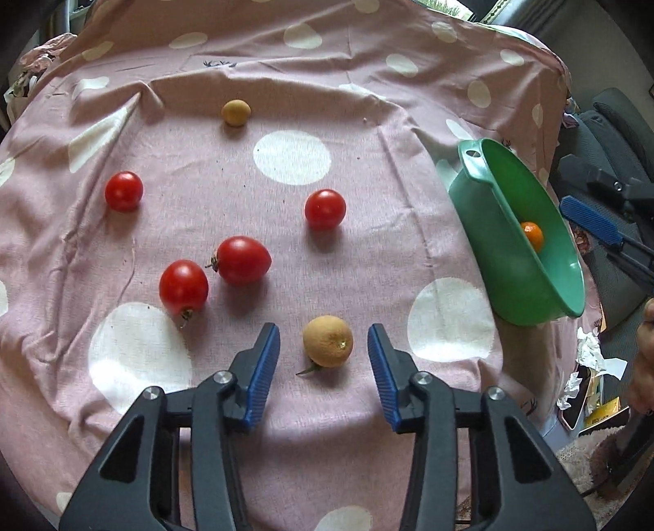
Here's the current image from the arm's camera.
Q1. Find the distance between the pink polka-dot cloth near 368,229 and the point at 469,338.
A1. 109 millimeters.

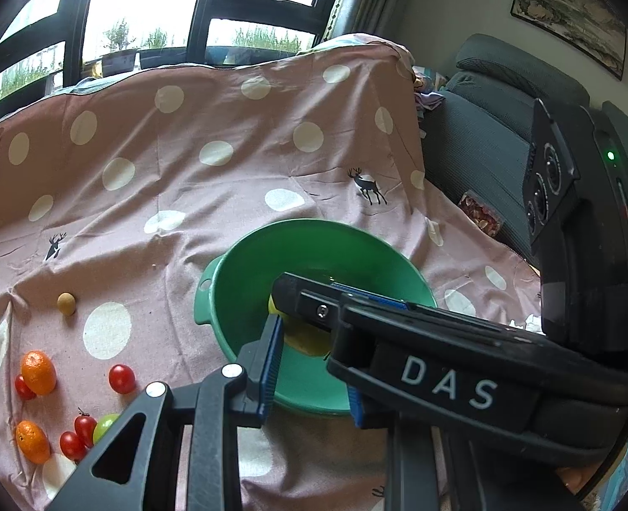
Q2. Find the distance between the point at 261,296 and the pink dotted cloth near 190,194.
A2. 239 millimeters.

